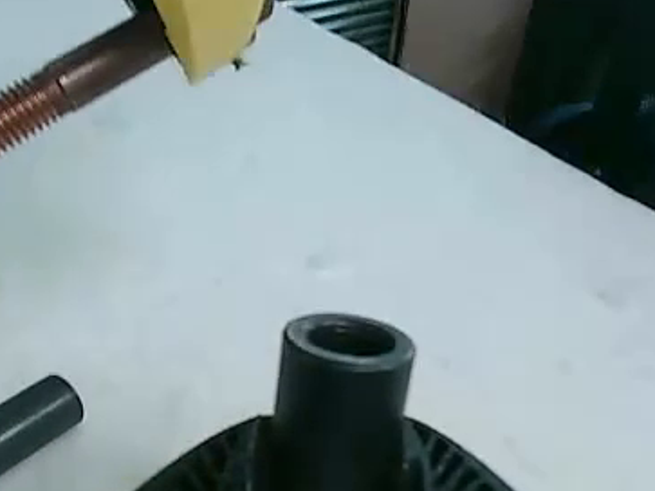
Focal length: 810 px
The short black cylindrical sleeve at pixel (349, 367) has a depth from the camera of 11.5 cm.
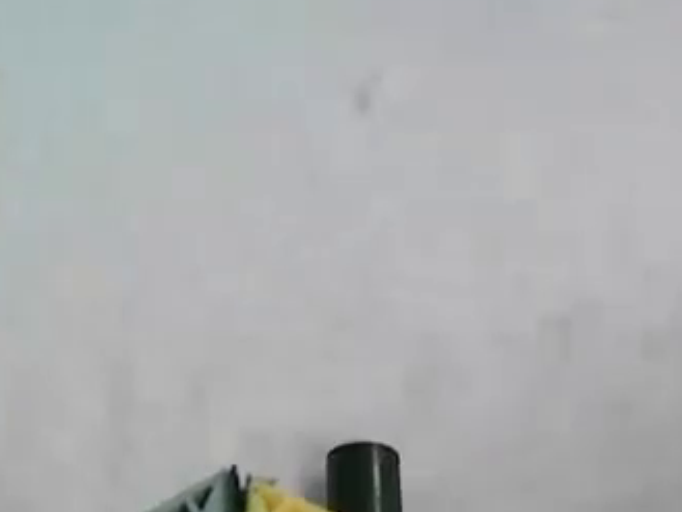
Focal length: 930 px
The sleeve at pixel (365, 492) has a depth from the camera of 22.0 cm.
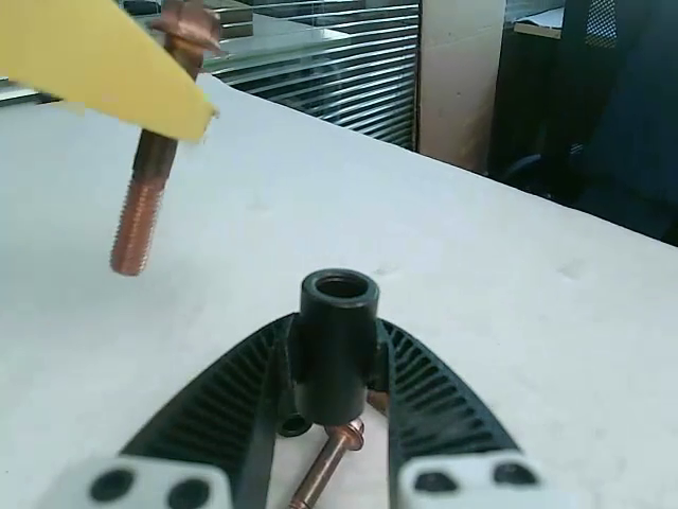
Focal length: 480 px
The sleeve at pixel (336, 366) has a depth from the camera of 12.4 cm.
